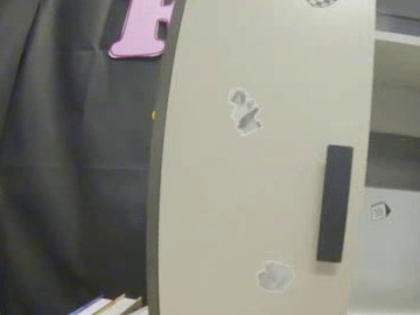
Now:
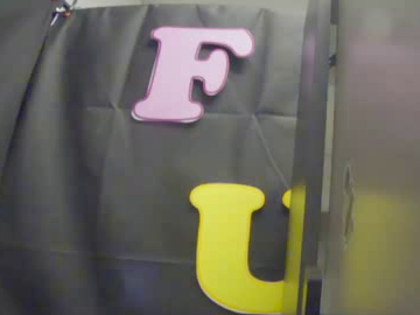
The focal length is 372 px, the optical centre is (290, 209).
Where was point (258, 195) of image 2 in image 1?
hidden
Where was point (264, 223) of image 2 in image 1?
hidden
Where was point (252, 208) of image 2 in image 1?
hidden
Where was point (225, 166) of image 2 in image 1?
hidden
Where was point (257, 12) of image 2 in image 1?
out of view
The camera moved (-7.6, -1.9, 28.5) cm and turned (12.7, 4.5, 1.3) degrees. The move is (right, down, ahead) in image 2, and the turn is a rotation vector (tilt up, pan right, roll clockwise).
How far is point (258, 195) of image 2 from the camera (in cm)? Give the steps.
Same point in image 1: hidden, so can't triangulate
Depth: about 72.5 cm
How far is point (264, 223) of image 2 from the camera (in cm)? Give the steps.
Same point in image 1: hidden, so can't triangulate
Depth: about 72.7 cm
